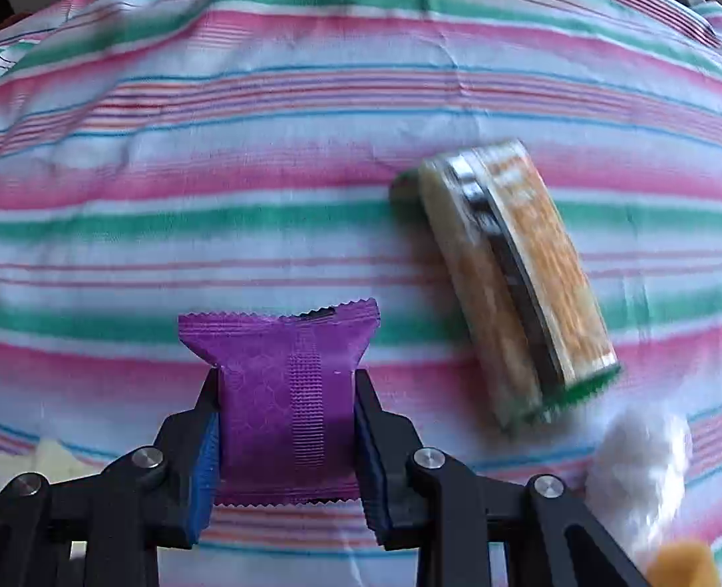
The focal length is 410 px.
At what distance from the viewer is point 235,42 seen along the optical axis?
0.583 feet

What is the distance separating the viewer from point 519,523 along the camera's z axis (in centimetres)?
7.3

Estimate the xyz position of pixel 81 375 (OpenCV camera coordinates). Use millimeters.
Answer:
(-111, 36, 135)

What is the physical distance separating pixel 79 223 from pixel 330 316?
13.4 cm

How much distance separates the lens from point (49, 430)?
0.127 meters

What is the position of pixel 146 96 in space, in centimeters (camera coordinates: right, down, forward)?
(-10.4, -9.9, 16.6)

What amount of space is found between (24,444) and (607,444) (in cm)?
23.3

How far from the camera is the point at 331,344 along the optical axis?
9.9 cm

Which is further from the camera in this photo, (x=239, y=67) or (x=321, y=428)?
(x=239, y=67)

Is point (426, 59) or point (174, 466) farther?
point (426, 59)

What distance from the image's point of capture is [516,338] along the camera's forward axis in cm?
13.0

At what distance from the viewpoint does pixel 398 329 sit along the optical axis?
148 mm

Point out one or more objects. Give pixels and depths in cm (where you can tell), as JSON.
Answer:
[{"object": "small packet", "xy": [293, 405], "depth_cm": 9.4}, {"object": "wad", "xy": [642, 465]}, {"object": "long packet", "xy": [516, 285], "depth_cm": 13.3}]

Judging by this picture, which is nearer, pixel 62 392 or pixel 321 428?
pixel 321 428

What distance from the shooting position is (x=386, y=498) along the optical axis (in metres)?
0.075

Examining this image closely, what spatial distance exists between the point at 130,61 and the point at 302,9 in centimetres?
10.2

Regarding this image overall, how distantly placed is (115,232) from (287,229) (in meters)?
0.077

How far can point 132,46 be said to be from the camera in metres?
0.180
